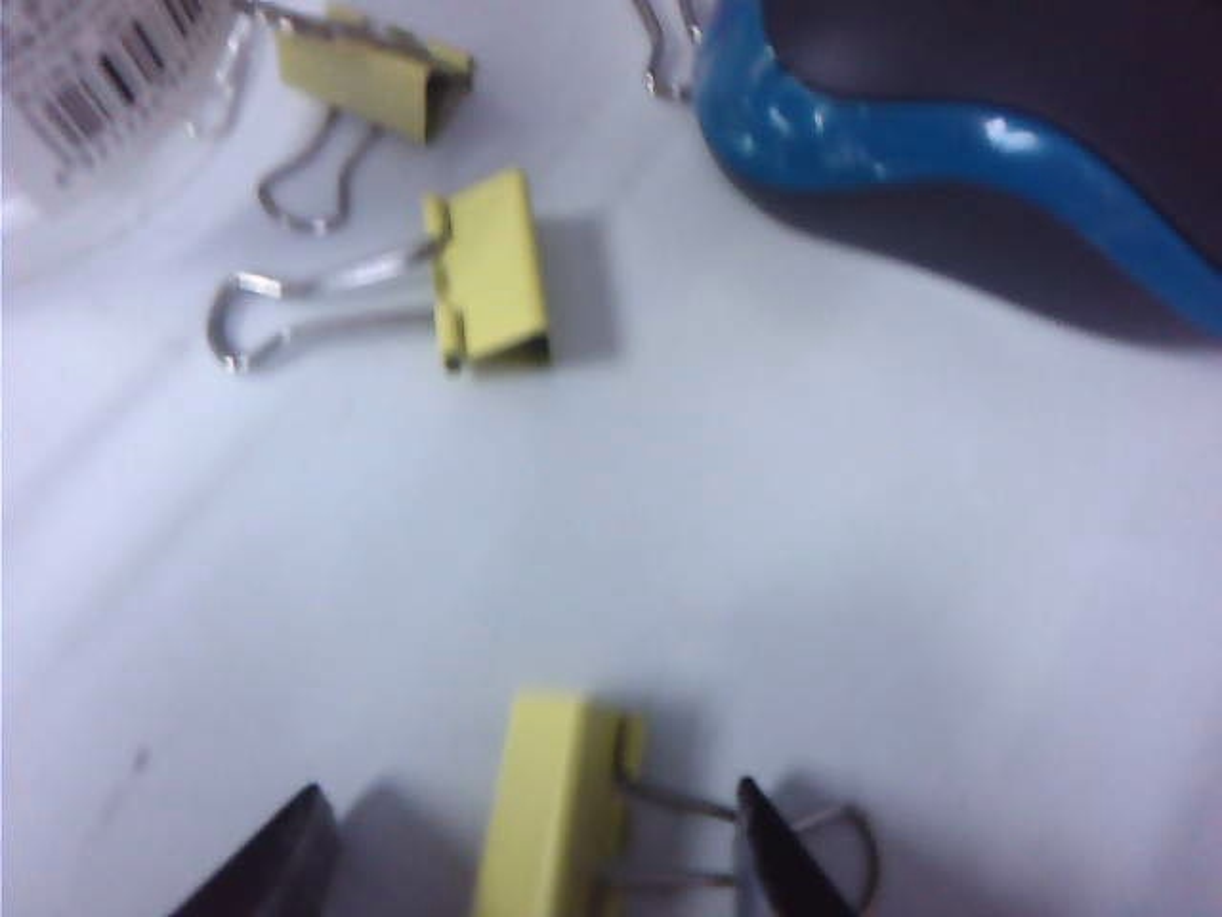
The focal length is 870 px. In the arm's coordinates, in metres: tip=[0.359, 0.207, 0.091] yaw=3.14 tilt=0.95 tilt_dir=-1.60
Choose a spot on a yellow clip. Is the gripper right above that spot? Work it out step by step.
Yellow clip: pixel (550, 812)
Spot straight below the gripper: (540, 793)
Offset right in the picture ≈ 0.001 m
Offset up in the picture ≈ -0.001 m
Picture right, in the arm's axes = (cos(yaw), sin(yaw)) = (cos(3.14), sin(3.14)) = (-1.000, 0.002)
Picture up, in the arm's axes = (-sin(yaw), cos(yaw)) = (-0.002, -1.000)
Move = offset right × picture right + offset up × picture up = 0.001 × (-1.000, 0.002) + (-0.001) × (-0.002, -1.000) = (-0.001, 0.001) m
Goal = tip + move = (0.359, 0.207) + (-0.001, 0.001) = (0.358, 0.208) m
Length of the move = √((-0.001)² + 0.001²) = 0.001 m
Lined up (within 0.02 m)? 0.001 < 0.02, so yes
